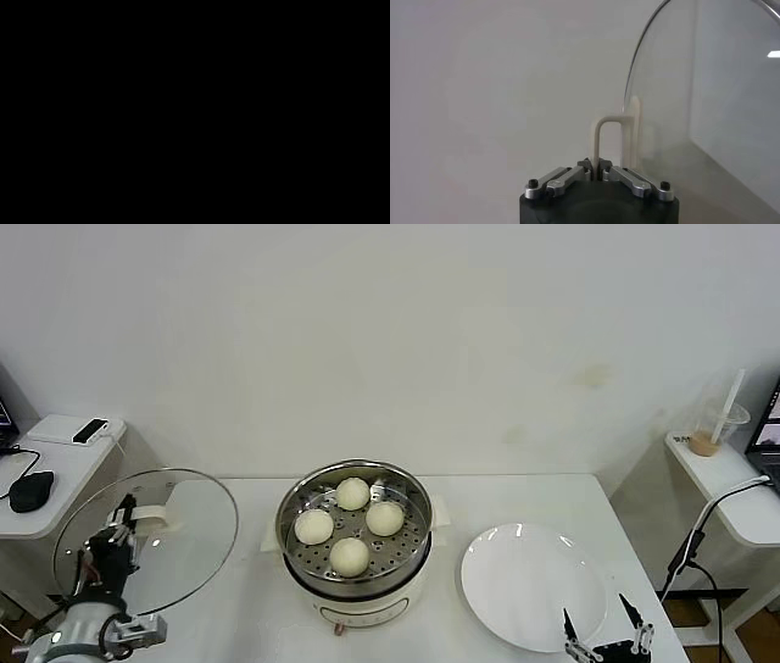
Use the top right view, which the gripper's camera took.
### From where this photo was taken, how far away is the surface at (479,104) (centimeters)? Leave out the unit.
62.7

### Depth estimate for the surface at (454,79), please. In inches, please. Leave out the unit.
23.5

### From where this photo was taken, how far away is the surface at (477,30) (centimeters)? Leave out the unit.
56.0

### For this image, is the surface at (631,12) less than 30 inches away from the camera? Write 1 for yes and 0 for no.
1

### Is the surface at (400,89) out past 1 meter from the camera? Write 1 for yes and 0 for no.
0

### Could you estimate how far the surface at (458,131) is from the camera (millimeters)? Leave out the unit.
635

